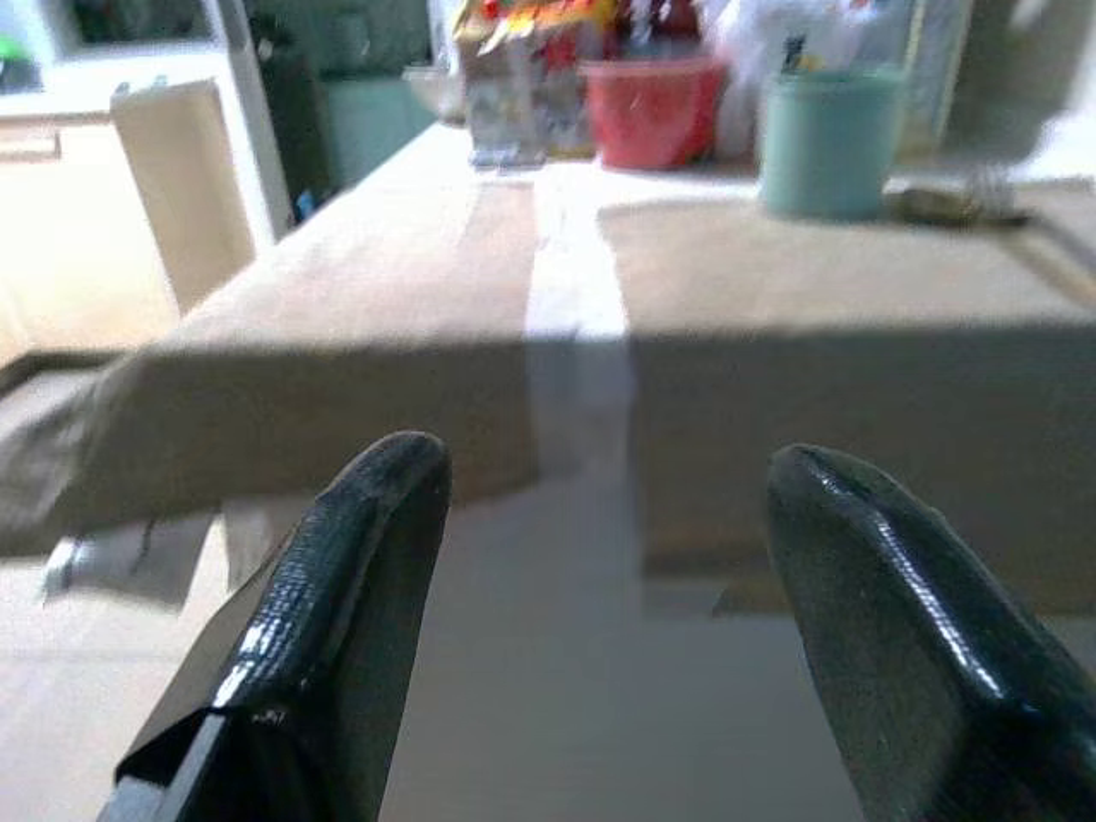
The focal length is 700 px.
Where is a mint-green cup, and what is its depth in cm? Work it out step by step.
Pixel: (831, 144)
Endpoints: (761, 144), (896, 144)
Size in pixels = 896 − 761 = 135 px
True size ≈ 7.5 cm
Depth = focal length × true size / size in pixels = 700 × 7.5 / 135 = 38.9 cm
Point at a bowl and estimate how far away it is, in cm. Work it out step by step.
Pixel: (653, 107)
Endpoints: (592, 117), (715, 110)
Size in pixels = √((715 − 592)² + (117 − 110)²) = 123 px
True size ≈ 9.7 cm
Depth = focal length × true size / size in pixels = 700 × 9.7 / 123 = 55.2 cm
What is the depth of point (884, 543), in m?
0.071
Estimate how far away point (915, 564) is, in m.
0.068
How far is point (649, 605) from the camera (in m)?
0.392
